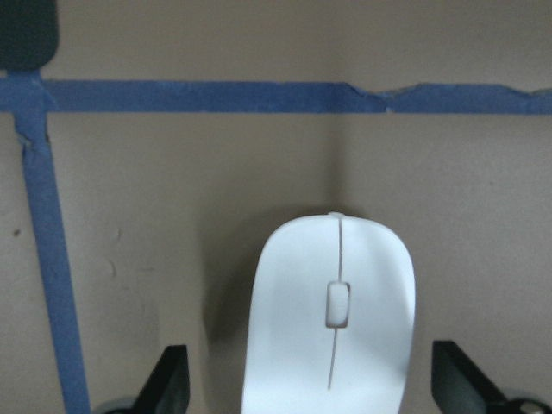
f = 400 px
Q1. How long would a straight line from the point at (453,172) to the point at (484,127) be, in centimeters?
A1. About 1.9 cm

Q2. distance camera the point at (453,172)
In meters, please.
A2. About 0.142 m

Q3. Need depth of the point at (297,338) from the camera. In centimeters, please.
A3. About 13.1 cm

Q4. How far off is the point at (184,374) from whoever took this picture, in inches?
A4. About 5.4 in

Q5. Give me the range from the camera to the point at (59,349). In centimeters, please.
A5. About 15.0 cm

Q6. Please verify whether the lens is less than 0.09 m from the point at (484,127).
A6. No

